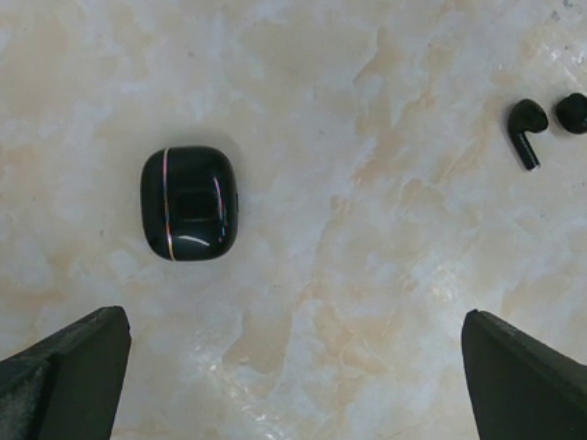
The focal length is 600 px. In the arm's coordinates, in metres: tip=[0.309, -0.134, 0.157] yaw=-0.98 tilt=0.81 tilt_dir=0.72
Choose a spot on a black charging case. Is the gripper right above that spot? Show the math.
Black charging case: at (189, 178)
Going straight down, the gripper lands at: (331, 271)
Error right in the picture: about -0.063 m
Error up in the picture: about 0.044 m
Picture right, in the arm's axes = (cos(yaw), sin(yaw)) = (cos(-0.98), sin(-0.98)) = (0.557, -0.830)
Picture up, in the arm's axes = (-sin(yaw), cos(yaw)) = (0.830, 0.557)
Move = error right * picture right + error up * picture up = -0.063 * (0.557, -0.830) + 0.044 * (0.830, 0.557) = (0.001, 0.077) m
New position = tip + move = (0.309, -0.134) + (0.001, 0.077) = (0.310, -0.057) m
Length of the move = sqrt(0.001^2 + 0.077^2) = 0.077 m
Lined up (within 0.02 m)? 0.077 >= 0.02, so no
